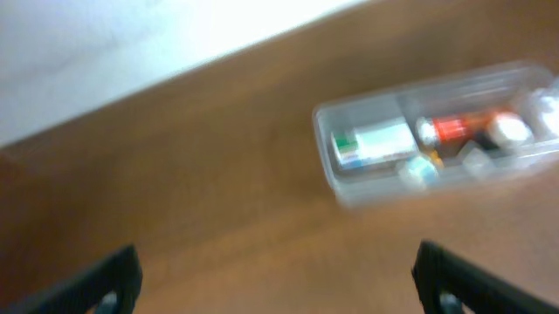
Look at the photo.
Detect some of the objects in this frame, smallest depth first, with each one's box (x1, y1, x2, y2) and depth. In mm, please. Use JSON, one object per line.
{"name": "red bottle", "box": [416, 110, 507, 147], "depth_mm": 466}
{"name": "clear plastic container", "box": [314, 62, 559, 208], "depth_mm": 486}

